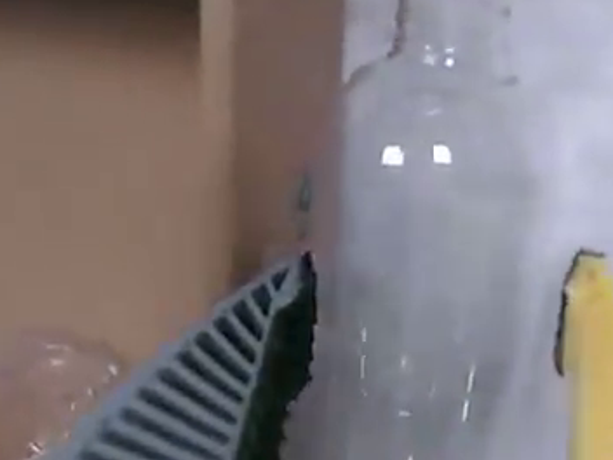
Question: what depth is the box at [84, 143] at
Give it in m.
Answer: 0.194

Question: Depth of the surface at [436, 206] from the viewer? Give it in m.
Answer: 0.169

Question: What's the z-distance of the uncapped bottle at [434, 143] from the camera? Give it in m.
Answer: 0.164

